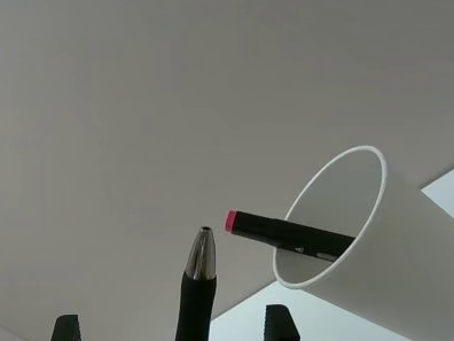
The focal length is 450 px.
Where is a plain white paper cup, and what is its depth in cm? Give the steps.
Position in the image: (413, 274)
Edges: (363, 316), (450, 217)
Span in pixels = √((450 - 363)² + (316 - 217)²) = 132 px
True span ≈ 6.6 cm
Depth = focal length · true span / span in pixels = 450 · 6.6 / 132 = 22.5 cm
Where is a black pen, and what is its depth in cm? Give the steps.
Position in the image: (200, 276)
Edges: (178, 319), (208, 323)
Span in pixels = √((208 - 178)² + (323 - 319)²) = 30 px
True span ≈ 1.0 cm
Depth = focal length · true span / span in pixels = 450 · 1.0 / 30 = 15.0 cm
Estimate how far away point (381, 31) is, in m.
0.294
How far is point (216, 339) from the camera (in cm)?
56.9
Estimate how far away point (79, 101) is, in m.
0.412
